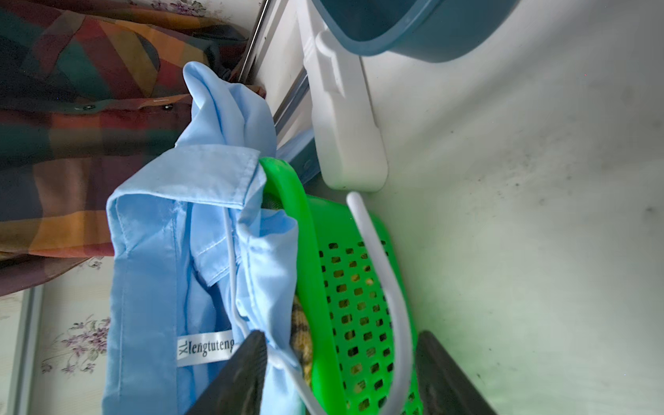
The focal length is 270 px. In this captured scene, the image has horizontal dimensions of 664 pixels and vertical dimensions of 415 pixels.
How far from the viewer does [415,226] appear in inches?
7.32

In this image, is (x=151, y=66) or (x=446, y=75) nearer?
(x=446, y=75)

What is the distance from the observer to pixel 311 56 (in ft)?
0.72

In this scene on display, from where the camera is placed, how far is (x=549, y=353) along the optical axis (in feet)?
0.41

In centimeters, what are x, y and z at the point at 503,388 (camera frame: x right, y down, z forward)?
(9.1, 8.9, 14.3)

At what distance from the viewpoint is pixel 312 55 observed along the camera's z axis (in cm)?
21.7

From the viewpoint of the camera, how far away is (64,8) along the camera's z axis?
382 mm

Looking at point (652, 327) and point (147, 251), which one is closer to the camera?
point (652, 327)

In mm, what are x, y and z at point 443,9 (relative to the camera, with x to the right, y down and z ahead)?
(46, -76, 104)

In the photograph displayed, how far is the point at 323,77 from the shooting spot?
0.21 meters

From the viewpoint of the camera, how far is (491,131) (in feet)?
0.46

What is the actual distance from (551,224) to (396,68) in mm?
140

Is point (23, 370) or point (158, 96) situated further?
point (23, 370)

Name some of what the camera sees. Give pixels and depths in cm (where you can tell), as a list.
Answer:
- green basket (350, 287)
- blue shirt (152, 246): 23.0 cm
- white hanger hook (403, 319)

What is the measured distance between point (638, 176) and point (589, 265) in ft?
0.12

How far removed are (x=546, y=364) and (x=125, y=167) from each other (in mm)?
419

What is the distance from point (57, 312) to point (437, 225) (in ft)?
2.98

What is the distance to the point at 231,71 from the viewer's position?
458mm
